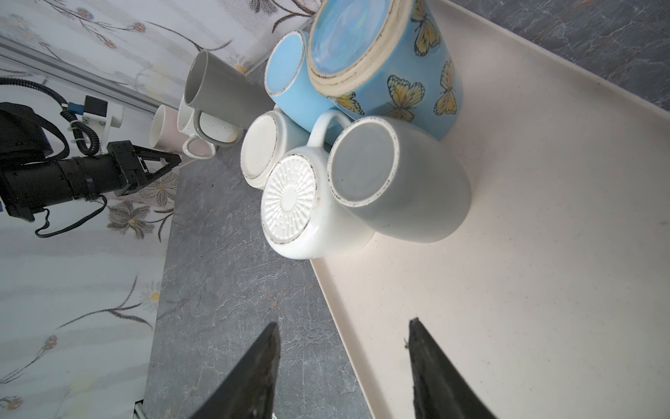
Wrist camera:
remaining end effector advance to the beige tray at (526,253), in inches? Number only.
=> 2.7
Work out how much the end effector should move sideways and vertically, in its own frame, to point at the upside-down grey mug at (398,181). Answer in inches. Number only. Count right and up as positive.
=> 1.2, 1.7
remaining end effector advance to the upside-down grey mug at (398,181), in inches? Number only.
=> 2.1
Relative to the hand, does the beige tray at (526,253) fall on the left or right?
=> right
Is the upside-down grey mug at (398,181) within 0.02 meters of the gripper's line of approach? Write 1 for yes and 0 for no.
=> 0
